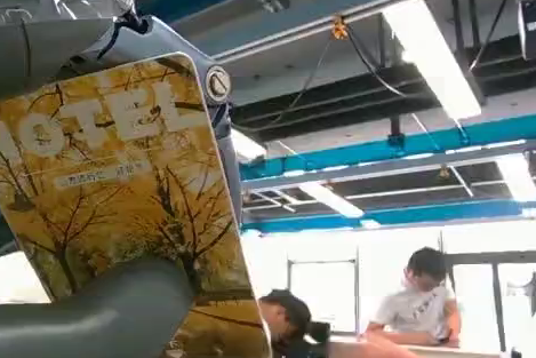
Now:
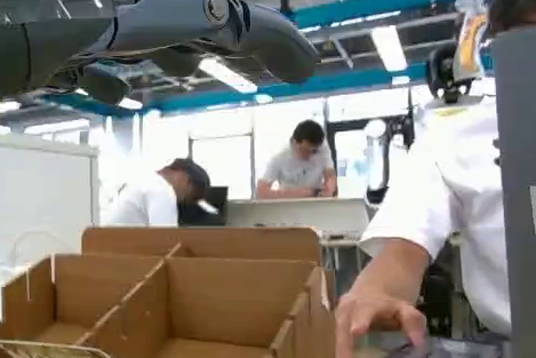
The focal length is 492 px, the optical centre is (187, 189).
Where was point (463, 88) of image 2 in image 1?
out of view
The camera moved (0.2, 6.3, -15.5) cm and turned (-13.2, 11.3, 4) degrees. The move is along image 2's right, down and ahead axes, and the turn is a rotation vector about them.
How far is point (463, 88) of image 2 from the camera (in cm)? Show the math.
In image 1: out of view, so can't triangulate
Depth ≈ 171.9 cm
